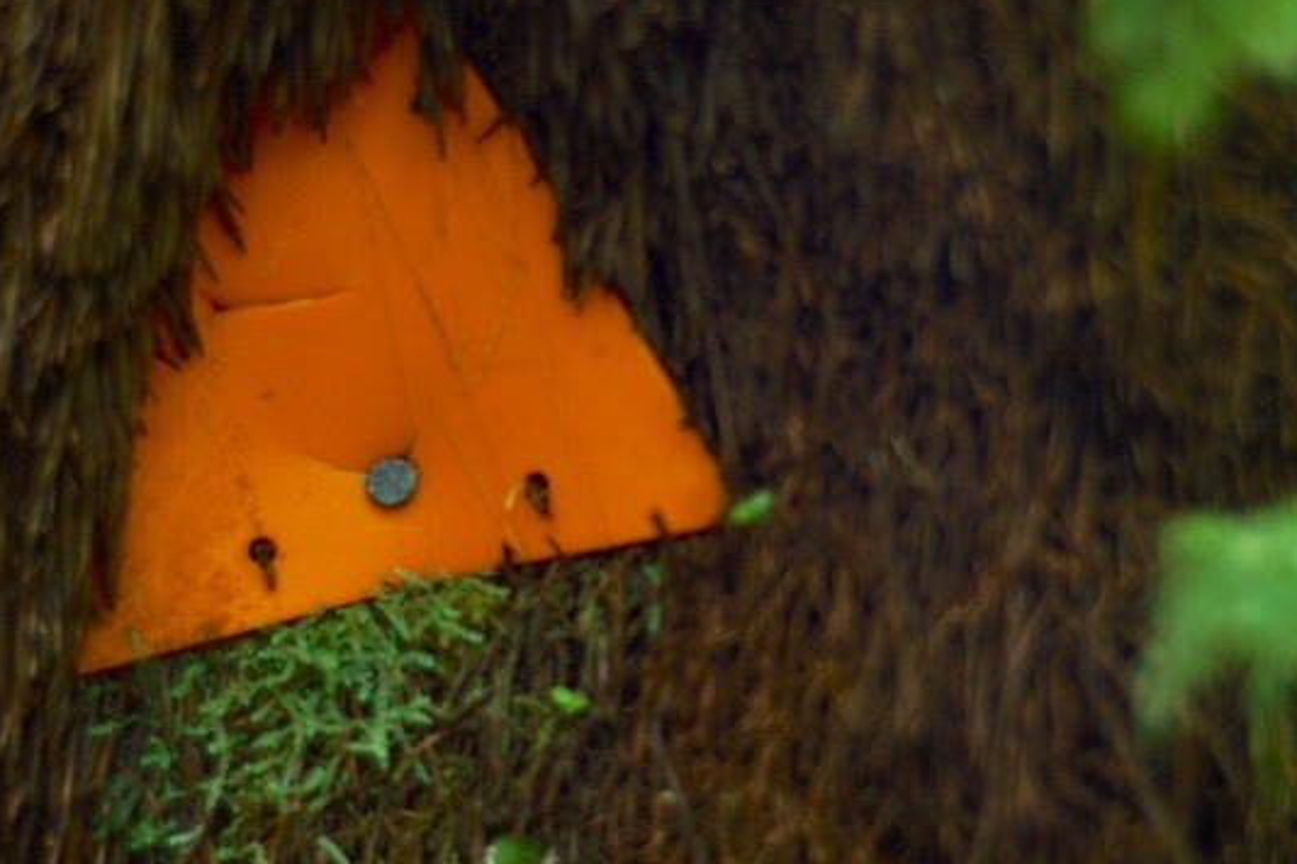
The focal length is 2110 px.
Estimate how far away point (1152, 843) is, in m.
0.35
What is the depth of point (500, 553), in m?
0.39
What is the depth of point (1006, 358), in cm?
35.8
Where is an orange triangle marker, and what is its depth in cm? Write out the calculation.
Pixel: (388, 385)
Edge pixels: (83, 638), (558, 247)
Size in pixels = sqrt((558 - 83)**2 + (638 - 247)**2) = 615 px
True size ~ 11.1 cm
Distance = focal length * true size / size in pixels = 2110 * 11.1 / 615 = 38.1 cm
